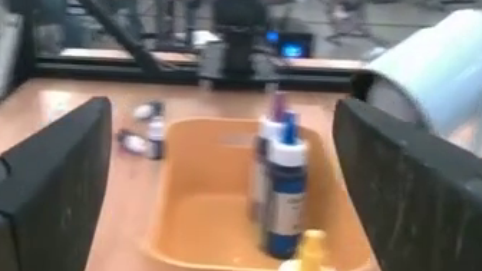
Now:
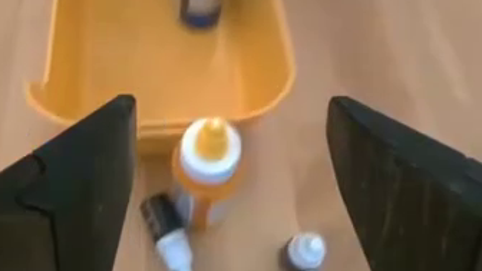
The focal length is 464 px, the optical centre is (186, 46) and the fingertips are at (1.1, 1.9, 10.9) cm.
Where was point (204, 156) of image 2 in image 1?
out of view
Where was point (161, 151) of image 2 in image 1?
out of view
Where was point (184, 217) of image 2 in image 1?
out of view
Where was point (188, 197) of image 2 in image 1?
out of view
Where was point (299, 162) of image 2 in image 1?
out of view
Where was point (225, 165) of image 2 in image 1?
out of view
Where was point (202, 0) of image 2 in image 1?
[286, 217]
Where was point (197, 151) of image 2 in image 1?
out of view
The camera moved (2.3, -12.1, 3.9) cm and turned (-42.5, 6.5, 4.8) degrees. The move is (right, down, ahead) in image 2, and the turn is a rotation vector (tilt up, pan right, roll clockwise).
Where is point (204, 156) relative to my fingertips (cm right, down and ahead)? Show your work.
Match in image 1: out of view, so can't triangulate
Depth by eye ≈ 20.3 cm
Right of the camera = (x − centre x) × depth / focal length = (204 − 186) × 20.3 / 464 = 0.8 cm
Down from the camera = (y − centre y) × depth / focal length = (156 − 46) × 20.3 / 464 = 4.8 cm
From the fingertips = (right, down, depth) − fingertips = (0.8, 4.8, 20.3) − (1.1, 1.9, 10.9) = (-0.3, 2.9, 9.4) cm
Between the fingers? no
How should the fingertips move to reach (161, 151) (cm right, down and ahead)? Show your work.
Match in image 1: out of view, so can't triangulate
Depth by eye ≈ 28.7 cm
Right of the camera = (x − centre x) × depth / focal length = (161 − 186) × 28.7 / 464 = -1.5 cm
Down from the camera = (y − centre y) × depth / focal length = (151 − 46) × 28.7 / 464 = 6.5 cm
From the fingertips = (right, down, depth) − fingertips = (-1.5, 6.5, 28.7) − (1.1, 1.9, 10.9) = (-2.6, 4.6, 17.8) cm
Between the fingers? no
